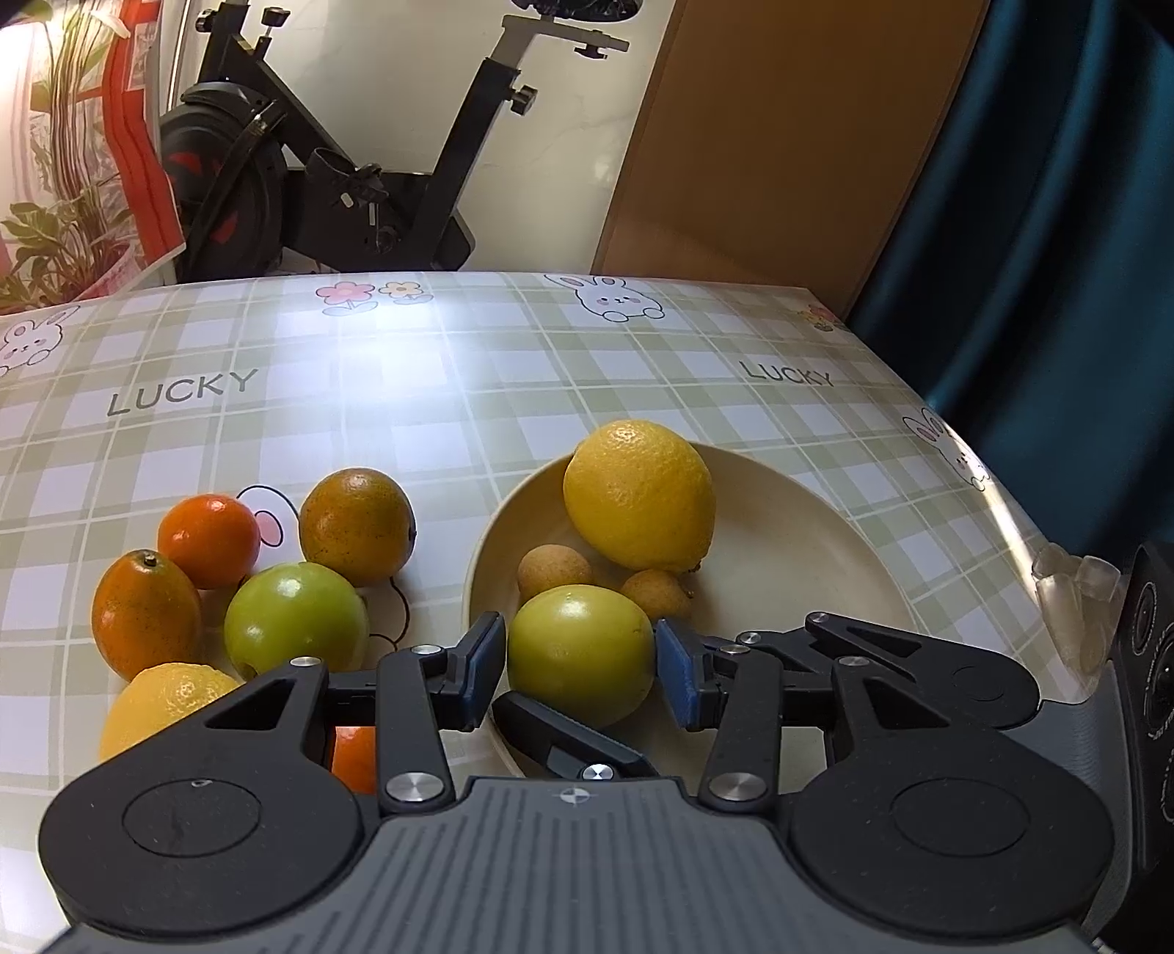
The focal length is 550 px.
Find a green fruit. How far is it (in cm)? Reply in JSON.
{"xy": [294, 621], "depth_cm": 13.8}
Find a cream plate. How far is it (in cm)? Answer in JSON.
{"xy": [808, 558], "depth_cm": 24.2}
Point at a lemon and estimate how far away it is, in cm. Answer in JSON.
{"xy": [639, 496], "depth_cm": 18.9}
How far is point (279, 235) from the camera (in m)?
0.896
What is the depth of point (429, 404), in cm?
27.3
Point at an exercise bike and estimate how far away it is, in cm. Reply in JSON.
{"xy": [353, 184], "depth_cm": 66.0}
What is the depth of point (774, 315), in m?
0.472
